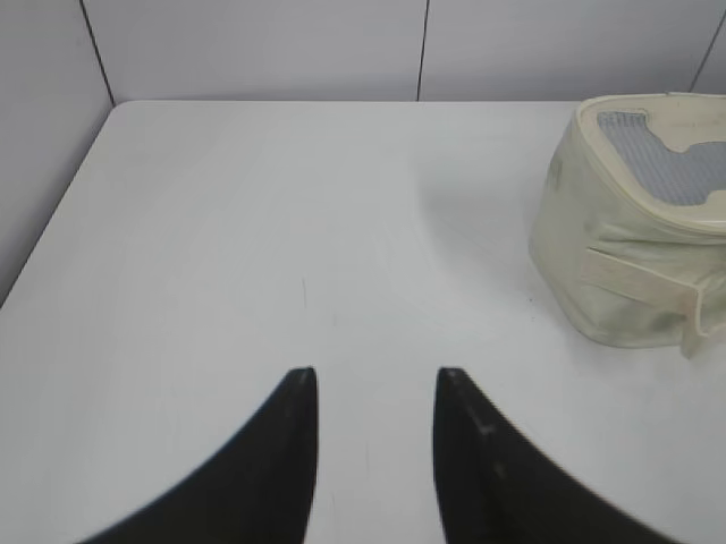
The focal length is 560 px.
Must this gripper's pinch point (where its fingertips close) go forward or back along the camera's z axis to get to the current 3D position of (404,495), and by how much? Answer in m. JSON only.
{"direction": "forward", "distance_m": 0.235}

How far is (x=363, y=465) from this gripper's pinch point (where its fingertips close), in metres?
0.268

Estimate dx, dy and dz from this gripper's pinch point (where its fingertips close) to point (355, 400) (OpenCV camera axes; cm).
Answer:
(-0.8, 7.0, 28.1)

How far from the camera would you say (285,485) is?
82 mm

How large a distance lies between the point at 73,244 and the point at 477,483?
20.10 inches

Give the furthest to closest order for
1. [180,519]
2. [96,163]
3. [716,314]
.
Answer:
1. [96,163]
2. [716,314]
3. [180,519]

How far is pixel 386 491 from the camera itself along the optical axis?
356 mm

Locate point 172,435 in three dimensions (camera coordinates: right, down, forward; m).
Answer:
(-0.128, 0.123, 0.379)

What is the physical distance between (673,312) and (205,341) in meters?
0.342

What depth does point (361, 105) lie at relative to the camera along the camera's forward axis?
0.695m

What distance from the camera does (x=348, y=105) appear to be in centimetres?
69.4

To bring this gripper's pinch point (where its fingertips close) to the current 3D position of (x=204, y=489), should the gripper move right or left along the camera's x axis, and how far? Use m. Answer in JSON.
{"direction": "left", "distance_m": 0.023}

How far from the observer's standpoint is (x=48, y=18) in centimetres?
56.0

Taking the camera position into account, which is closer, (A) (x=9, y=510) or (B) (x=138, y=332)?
(A) (x=9, y=510)

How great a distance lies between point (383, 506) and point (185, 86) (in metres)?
0.558

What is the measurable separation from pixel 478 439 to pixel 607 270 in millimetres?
347

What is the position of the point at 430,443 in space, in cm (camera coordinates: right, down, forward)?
(4.6, 12.9, 38.0)

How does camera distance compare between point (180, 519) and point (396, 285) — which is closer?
point (180, 519)

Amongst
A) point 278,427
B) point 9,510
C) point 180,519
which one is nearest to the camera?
point 180,519

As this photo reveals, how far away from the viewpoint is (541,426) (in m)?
0.391

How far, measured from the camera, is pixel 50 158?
0.567m

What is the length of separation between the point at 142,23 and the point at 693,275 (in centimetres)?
61.2

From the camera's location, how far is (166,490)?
35.3cm

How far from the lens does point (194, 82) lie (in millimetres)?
697

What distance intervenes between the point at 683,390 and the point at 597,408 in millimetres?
71

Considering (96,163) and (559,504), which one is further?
(96,163)

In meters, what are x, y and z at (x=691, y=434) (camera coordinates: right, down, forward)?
(0.228, 0.126, 0.391)
